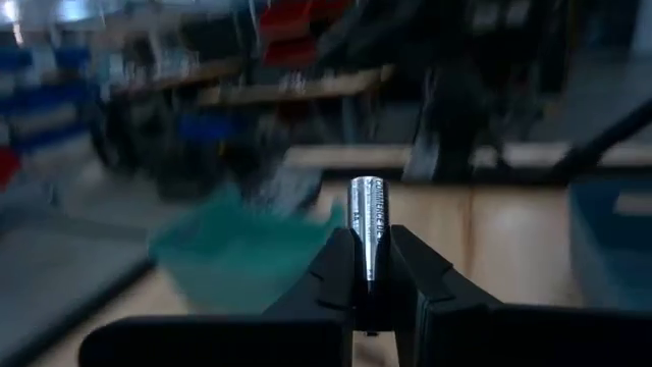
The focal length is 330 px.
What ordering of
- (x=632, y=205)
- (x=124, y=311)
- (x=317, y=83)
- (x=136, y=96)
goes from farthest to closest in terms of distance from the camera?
(x=136, y=96)
(x=317, y=83)
(x=124, y=311)
(x=632, y=205)

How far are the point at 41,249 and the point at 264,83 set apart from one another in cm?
210.6

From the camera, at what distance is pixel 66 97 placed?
11.103 feet

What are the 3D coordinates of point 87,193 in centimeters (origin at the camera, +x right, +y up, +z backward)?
(-251.3, -7.0, -340.6)

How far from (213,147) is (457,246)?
2.320 meters

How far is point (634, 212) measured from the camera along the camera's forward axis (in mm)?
317

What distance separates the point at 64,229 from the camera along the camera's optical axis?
8.709 ft

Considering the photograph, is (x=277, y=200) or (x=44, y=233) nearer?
(x=277, y=200)

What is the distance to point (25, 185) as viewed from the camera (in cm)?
318.6

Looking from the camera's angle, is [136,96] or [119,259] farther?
[136,96]

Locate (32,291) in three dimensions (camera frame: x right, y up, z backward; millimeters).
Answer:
(-1745, -616, -1925)

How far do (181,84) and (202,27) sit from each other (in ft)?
2.756

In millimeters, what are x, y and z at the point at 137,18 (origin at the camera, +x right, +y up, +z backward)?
(-2158, 1892, -3686)

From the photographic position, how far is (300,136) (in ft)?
11.553

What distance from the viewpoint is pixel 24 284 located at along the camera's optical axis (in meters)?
2.005

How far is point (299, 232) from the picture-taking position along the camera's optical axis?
0.425 m

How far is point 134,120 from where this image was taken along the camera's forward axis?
3303 mm

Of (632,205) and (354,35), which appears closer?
(354,35)

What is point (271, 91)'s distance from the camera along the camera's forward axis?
269.7 cm

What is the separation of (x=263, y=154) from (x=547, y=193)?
6.916 ft

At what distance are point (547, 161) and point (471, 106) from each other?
17.8cm

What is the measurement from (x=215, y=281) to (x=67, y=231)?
10.057 feet

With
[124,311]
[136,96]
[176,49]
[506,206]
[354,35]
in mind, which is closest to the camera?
[354,35]
